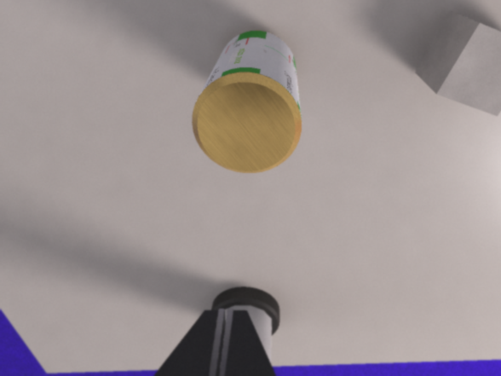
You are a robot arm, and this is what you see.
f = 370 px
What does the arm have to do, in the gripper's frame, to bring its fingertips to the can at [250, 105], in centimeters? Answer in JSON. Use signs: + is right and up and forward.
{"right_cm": 0.4, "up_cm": 4.2, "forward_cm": 11.0}
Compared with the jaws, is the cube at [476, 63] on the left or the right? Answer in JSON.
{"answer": "right"}
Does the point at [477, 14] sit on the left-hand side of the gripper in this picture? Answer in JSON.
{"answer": false}
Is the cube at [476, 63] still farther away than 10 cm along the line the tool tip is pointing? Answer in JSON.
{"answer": true}
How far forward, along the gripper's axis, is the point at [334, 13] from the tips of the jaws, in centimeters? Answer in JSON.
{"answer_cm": 23.0}
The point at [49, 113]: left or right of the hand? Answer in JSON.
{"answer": "left"}
